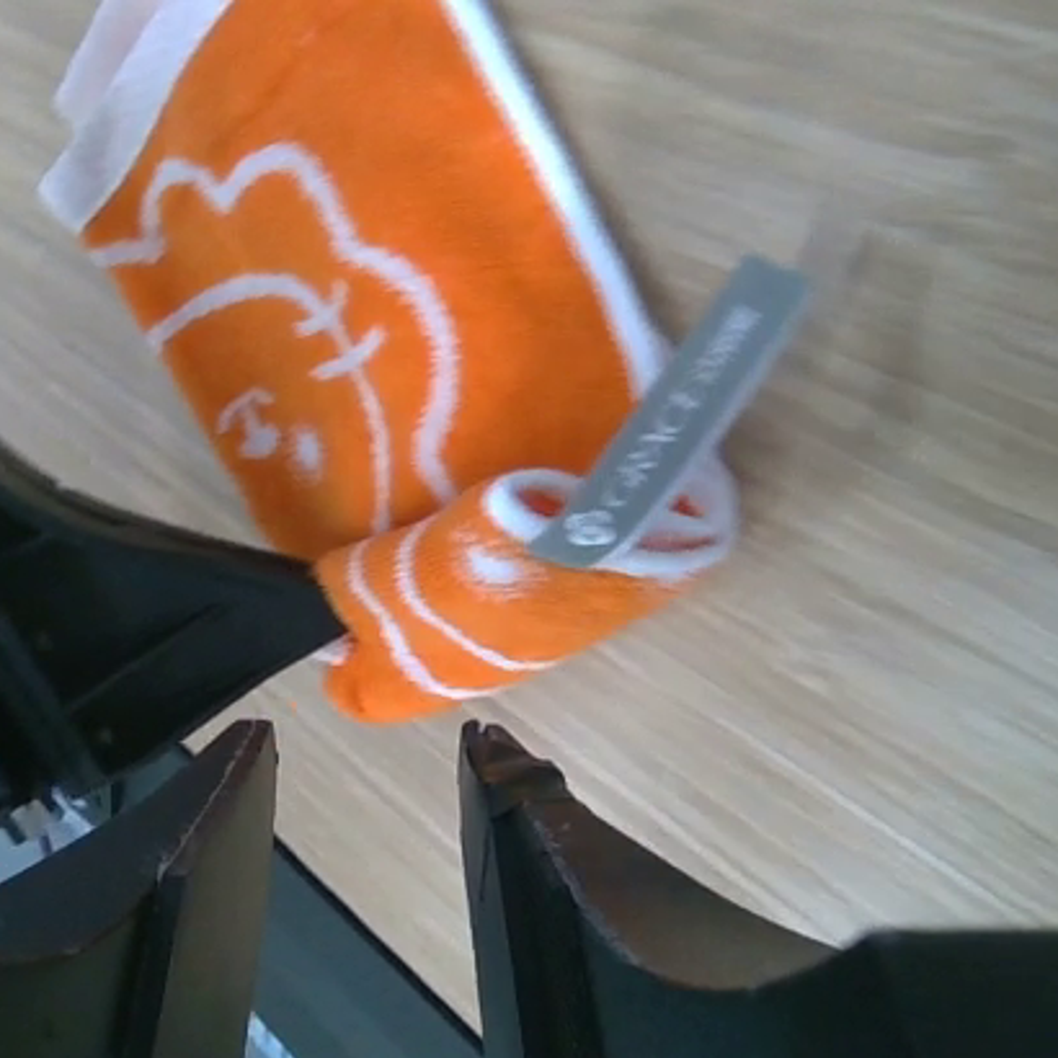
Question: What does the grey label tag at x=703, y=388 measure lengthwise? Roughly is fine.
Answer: 61mm.

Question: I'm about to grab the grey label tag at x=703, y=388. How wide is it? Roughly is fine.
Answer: 14mm.

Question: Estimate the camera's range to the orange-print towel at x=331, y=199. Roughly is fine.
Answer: 232mm.

